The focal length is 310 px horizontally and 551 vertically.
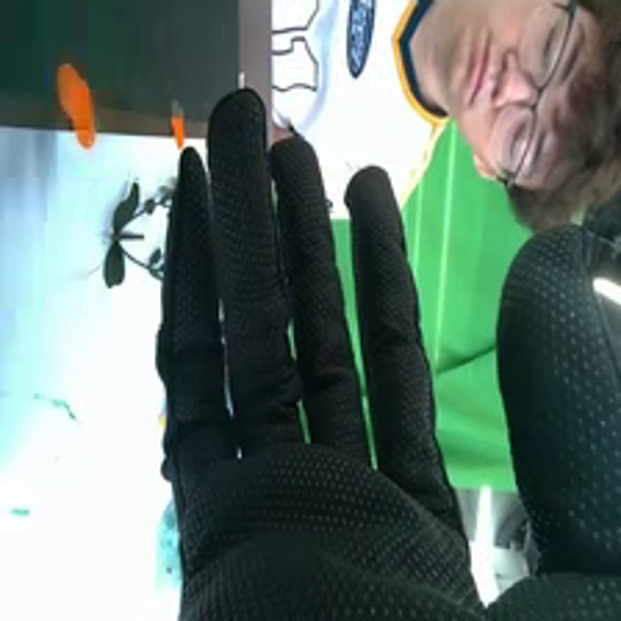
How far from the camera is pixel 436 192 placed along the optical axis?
45.73 inches

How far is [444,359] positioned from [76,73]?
1265mm

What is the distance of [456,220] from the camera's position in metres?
1.155

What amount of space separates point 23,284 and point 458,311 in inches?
49.65

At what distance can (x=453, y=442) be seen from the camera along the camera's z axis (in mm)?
1272

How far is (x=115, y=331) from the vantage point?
6.66 inches

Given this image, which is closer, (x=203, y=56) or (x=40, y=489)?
(x=40, y=489)

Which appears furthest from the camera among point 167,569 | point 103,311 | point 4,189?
point 167,569

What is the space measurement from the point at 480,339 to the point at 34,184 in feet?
4.271

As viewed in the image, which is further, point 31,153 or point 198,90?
point 198,90

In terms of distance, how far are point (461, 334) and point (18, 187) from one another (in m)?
1.280

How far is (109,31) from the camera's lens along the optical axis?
0.159 metres

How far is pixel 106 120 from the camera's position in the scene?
0.159m

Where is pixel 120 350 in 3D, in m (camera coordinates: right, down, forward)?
(-0.107, 0.013, 0.173)

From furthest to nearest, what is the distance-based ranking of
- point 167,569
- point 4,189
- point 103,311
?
1. point 167,569
2. point 103,311
3. point 4,189

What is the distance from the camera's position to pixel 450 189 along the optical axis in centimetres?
114.8

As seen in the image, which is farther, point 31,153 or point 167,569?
point 167,569

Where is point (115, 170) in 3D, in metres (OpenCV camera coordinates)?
(-0.105, -0.041, 0.165)

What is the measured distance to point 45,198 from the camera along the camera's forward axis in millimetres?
132

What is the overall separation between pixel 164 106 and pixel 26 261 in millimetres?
100

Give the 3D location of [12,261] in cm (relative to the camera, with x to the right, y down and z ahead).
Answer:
(-11.7, -1.0, 12.1)

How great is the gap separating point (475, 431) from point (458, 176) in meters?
0.570

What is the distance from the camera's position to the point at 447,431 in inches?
50.05
